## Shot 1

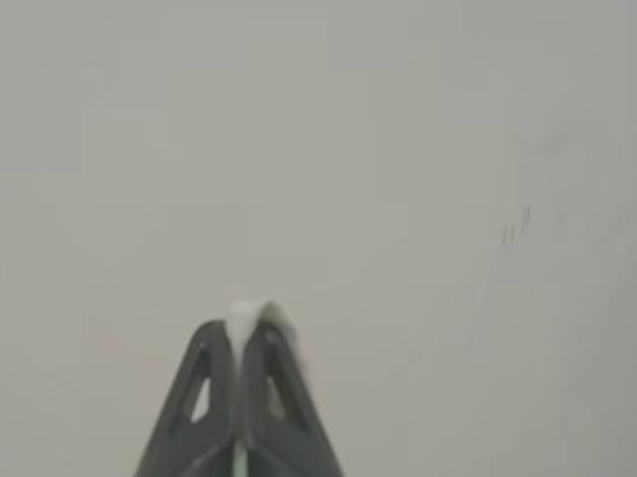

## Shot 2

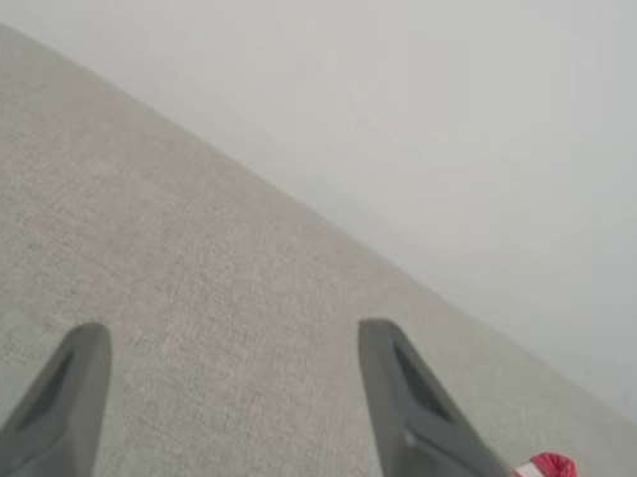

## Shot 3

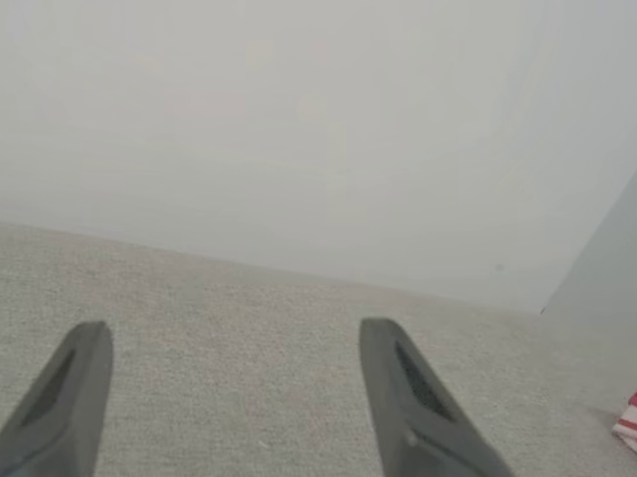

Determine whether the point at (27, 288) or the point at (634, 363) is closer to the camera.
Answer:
the point at (27, 288)
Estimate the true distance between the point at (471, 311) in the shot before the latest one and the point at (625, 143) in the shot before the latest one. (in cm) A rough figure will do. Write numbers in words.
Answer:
twenty-five centimetres
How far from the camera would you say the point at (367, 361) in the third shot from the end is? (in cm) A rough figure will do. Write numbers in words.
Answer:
forty-eight centimetres
